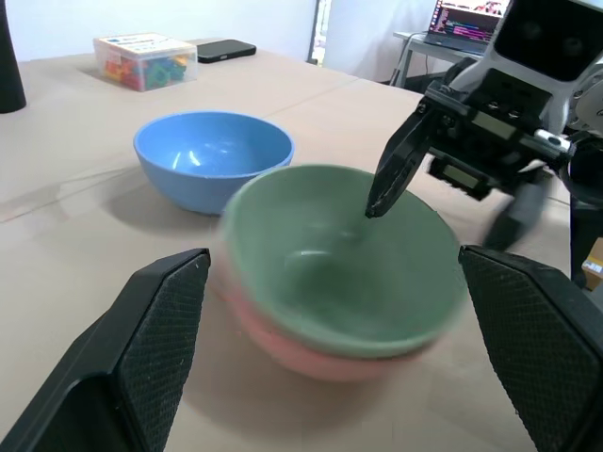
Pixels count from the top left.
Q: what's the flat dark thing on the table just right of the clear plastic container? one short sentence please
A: it looks like a black phone.
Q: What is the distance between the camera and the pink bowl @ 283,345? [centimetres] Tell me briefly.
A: I'd say 16.4 cm.
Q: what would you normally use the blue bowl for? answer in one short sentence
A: it's normally used for holding or serving food.
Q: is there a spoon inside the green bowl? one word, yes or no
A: no
